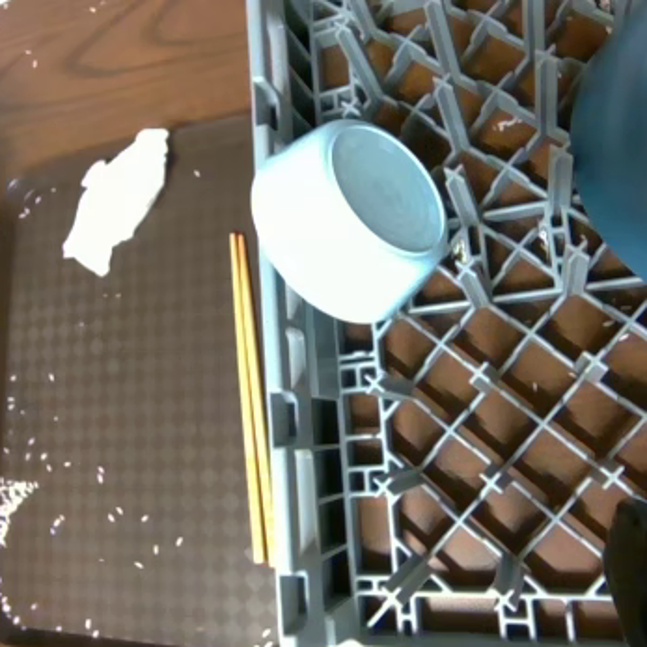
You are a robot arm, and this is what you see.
Question: Quick one: in the image, is the white bowl near [347, 207] down or up from the grey rack near [334, 485]?
Answer: up

Question: Hey, if someone wanted to slide the grey rack near [334, 485] so it lines up with the gripper, would they push it right or left in the photo?
Answer: left

Question: Horizontally, does moving the gripper right lead toward the white bowl near [347, 207]? Yes or no?
Answer: Yes.

Question: Would the gripper's fingertips be past the grey rack near [334, 485] after a 0.4 m push forward? Yes or no?
Answer: Yes.

